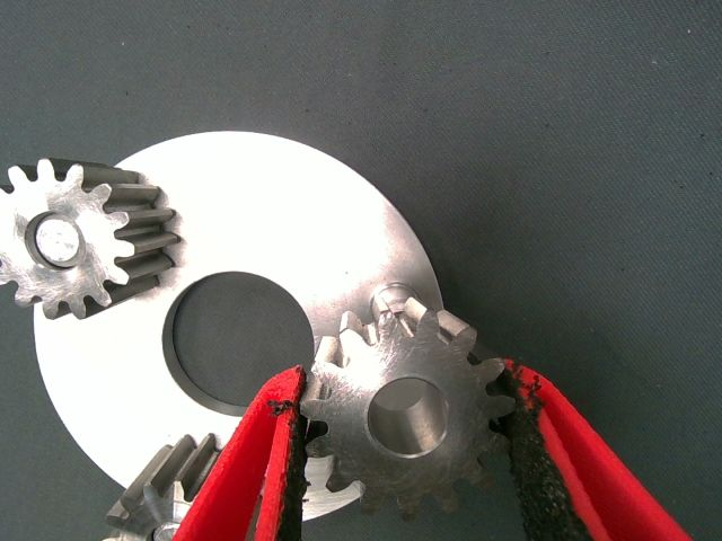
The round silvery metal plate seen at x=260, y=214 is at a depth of 14 centimeters.
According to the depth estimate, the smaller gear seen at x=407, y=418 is 9 centimeters from the camera.
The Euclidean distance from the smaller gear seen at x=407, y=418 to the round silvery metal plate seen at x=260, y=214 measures 8 centimeters.
